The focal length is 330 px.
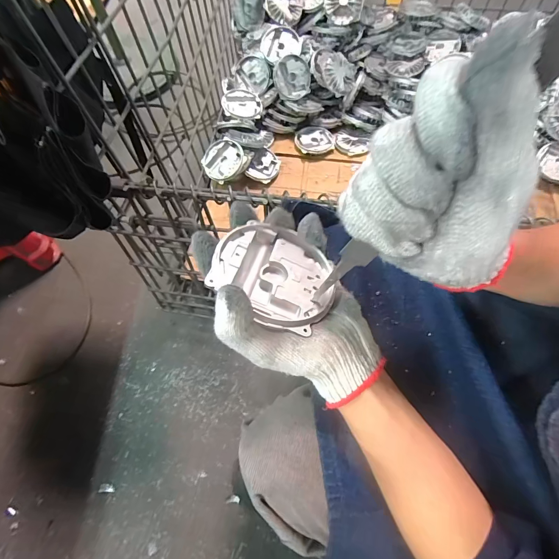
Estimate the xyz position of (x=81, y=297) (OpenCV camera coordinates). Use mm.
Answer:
(-547, 49, 920)

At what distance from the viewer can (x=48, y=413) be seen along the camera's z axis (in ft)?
2.61

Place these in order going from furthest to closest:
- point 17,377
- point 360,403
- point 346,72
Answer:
point 346,72 → point 17,377 → point 360,403

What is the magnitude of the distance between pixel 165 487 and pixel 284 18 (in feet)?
4.25

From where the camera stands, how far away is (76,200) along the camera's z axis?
32.1 cm

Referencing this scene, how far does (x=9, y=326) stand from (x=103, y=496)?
0.53 m

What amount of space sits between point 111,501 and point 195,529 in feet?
0.62

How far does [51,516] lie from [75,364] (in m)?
0.33

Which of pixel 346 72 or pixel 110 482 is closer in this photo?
pixel 110 482

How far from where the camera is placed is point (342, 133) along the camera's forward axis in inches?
37.43

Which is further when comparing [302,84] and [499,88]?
[302,84]

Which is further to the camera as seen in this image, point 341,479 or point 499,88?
point 341,479

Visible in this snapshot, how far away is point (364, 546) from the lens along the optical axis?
0.29 m

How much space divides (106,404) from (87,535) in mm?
257

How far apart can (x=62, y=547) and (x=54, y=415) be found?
26.9 cm

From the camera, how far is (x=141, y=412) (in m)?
0.79

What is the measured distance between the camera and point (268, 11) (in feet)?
3.28

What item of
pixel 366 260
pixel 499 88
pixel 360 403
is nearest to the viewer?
pixel 499 88

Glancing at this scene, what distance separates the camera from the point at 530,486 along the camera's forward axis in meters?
0.29

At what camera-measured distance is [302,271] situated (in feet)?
0.99

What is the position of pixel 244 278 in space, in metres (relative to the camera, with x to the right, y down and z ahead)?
(-0.031, -0.001, 0.299)

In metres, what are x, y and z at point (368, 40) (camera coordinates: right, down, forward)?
(0.274, -0.734, 1.021)

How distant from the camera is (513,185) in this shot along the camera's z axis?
166 millimetres
